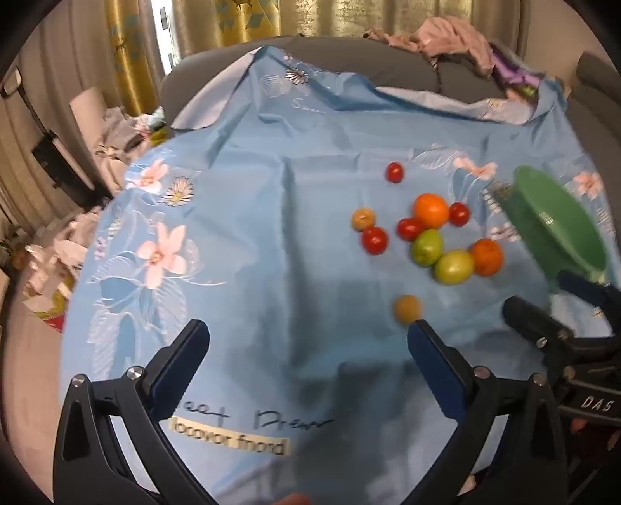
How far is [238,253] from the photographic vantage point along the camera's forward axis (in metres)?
0.242

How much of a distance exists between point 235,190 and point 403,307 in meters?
0.249

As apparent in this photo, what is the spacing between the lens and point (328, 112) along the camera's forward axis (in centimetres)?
48.9

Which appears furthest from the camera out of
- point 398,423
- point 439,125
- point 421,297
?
point 439,125

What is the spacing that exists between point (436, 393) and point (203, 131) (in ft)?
1.897

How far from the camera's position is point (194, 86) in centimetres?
43.6

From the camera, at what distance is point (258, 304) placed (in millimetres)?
207

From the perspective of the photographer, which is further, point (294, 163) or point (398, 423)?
point (294, 163)

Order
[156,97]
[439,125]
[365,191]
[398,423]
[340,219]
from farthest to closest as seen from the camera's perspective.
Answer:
[156,97] > [439,125] > [365,191] > [340,219] > [398,423]

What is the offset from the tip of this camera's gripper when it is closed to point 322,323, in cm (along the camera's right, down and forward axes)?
(1.0, 2.4, 6.6)

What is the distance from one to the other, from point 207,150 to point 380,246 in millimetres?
335

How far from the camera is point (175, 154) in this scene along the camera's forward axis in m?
0.382

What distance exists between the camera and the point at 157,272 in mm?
230

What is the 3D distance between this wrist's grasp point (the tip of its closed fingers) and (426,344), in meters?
0.065

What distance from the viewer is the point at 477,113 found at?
451mm

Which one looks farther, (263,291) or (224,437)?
(263,291)

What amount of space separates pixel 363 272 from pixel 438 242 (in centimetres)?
8.4

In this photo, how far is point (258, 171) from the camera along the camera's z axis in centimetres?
30.3

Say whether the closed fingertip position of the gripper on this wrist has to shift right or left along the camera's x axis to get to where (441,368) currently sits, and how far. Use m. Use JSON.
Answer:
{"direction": "right", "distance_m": 0.050}

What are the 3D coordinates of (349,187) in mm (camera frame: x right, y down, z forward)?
(51, -90, 311)

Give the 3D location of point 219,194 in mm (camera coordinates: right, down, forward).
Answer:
(-126, -82, 303)

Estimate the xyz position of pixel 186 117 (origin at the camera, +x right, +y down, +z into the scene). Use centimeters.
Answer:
(-31.2, -34.2, 46.5)

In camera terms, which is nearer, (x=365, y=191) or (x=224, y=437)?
(x=224, y=437)

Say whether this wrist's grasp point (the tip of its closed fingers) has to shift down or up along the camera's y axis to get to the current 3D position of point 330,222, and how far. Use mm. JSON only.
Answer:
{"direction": "up", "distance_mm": 71}

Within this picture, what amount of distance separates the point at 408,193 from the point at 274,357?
26.5 cm

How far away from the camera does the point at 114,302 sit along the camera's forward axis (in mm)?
204

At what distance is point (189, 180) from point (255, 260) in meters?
0.195
